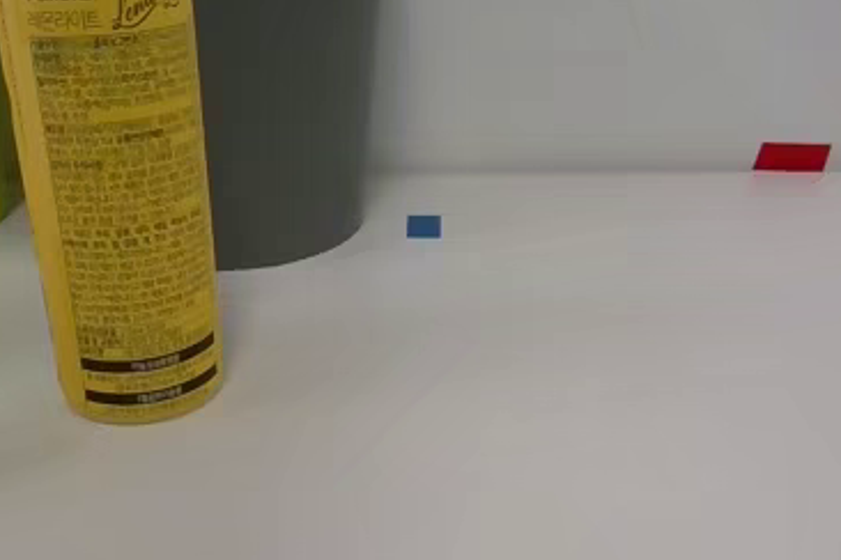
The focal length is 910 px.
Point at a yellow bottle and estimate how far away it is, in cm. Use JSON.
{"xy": [95, 19], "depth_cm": 26.4}
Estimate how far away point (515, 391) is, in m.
0.347
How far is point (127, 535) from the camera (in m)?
0.277
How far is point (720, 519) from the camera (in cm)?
27.3
